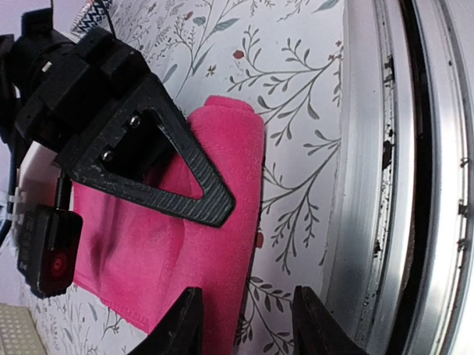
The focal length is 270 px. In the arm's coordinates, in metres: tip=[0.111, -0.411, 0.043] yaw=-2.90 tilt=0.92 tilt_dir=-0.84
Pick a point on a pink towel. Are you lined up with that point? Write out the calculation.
Pink towel: at (141, 255)
Where the gripper would land if lowered straight down: (284, 288)
Offset right in the picture ≈ -0.094 m
Offset up in the picture ≈ 0.014 m
Picture right, in the arm's axes = (cos(yaw), sin(yaw)) = (cos(-2.90), sin(-2.90)) = (-0.971, -0.239)
Picture up, in the arm's axes = (-sin(yaw), cos(yaw)) = (0.239, -0.971)
Move = offset right * picture right + offset up * picture up = -0.094 * (-0.971, -0.239) + 0.014 * (0.239, -0.971) = (0.095, 0.009) m
Goal = tip + move = (0.111, -0.411) + (0.095, 0.009) = (0.206, -0.402) m
Distance to move = sqrt(0.095^2 + 0.009^2) = 0.095 m
Lined up (within 0.02 m)? 0.095 >= 0.02, so no
